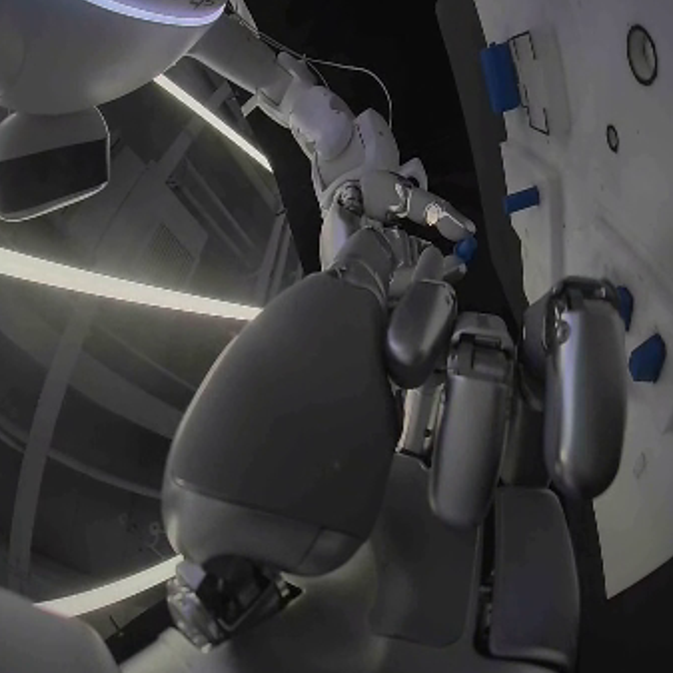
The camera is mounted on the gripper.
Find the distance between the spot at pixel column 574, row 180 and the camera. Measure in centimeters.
14
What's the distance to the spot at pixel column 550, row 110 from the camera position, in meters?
0.12
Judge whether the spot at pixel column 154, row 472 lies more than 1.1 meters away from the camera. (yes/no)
Yes
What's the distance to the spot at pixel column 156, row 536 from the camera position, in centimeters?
207
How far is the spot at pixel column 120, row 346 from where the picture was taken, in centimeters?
189
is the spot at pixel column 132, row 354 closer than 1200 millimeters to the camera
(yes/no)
No
